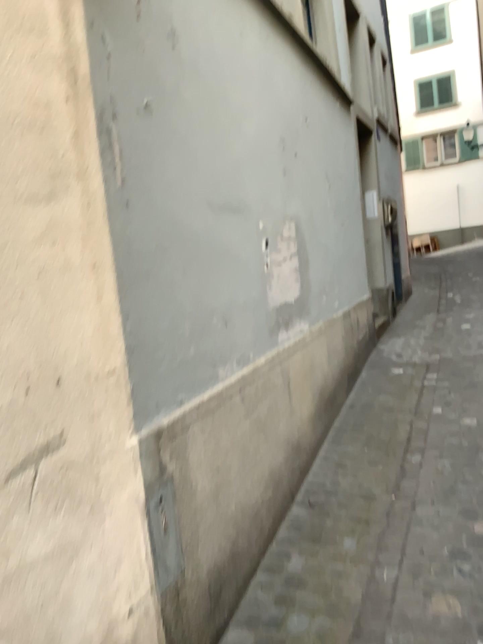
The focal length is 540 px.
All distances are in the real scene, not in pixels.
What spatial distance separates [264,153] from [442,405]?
221 cm

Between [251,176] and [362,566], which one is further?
[251,176]

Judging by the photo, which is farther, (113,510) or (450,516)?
(450,516)

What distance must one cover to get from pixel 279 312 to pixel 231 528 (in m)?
1.14

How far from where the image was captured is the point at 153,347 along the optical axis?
161 cm

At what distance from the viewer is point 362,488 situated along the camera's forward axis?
2.77 metres

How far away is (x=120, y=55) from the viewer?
1.53m

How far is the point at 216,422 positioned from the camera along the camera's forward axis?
1.97 m

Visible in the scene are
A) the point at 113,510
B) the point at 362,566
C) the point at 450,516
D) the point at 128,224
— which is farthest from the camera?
the point at 450,516

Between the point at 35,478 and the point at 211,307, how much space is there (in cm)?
102

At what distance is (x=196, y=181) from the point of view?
1.96 m

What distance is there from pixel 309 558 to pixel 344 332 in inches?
86.4

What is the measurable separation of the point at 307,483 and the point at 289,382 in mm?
546

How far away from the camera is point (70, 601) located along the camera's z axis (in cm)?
120

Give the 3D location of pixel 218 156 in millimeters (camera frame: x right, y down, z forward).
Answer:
(-95, -658, 2170)

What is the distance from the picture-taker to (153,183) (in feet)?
5.51

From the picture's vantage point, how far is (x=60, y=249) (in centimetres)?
122

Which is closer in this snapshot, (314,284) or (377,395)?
(314,284)

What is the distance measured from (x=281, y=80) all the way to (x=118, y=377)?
2307mm

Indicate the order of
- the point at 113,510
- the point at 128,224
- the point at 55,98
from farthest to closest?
the point at 128,224, the point at 113,510, the point at 55,98

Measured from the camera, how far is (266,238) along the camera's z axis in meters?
2.66

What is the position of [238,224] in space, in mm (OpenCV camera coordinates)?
(-15, -414, 2328)

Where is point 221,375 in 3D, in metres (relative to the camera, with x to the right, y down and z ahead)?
(-0.08, 0.21, 2.07)
